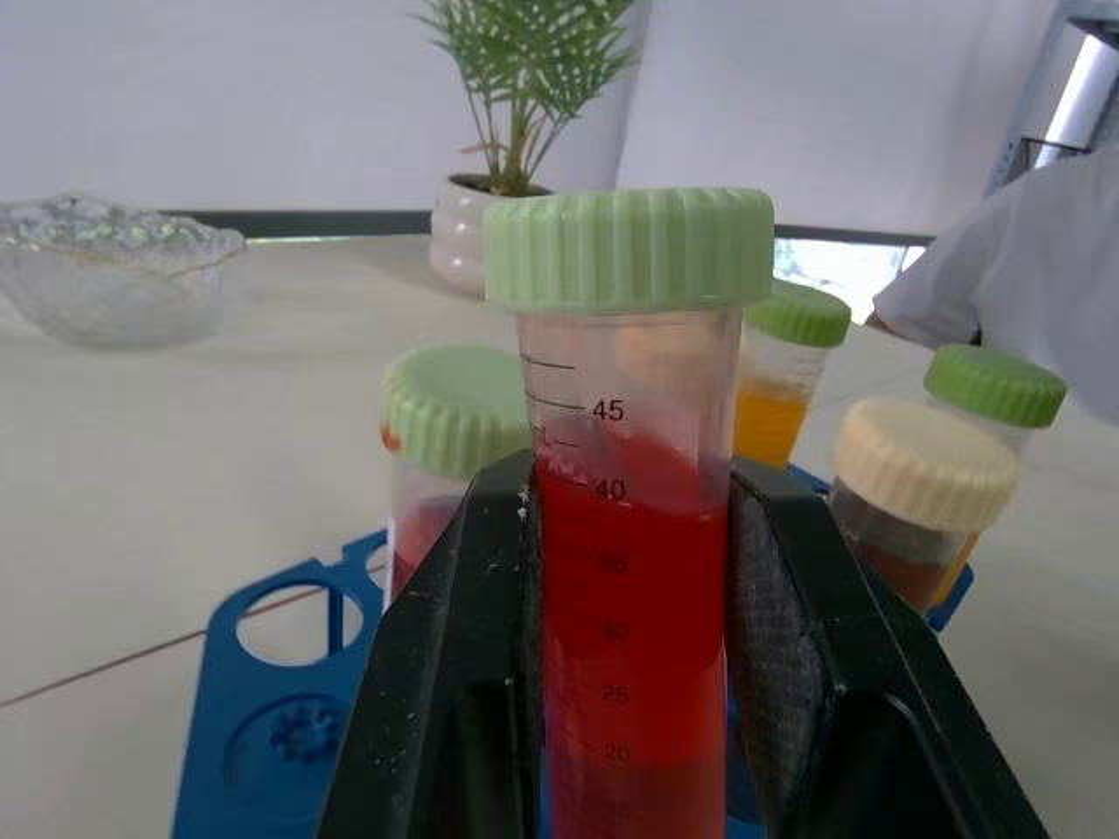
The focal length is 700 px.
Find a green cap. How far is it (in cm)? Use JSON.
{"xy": [632, 249], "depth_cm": 6.9}
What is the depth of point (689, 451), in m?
0.08
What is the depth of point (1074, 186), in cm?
79.7
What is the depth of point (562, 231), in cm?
7.1
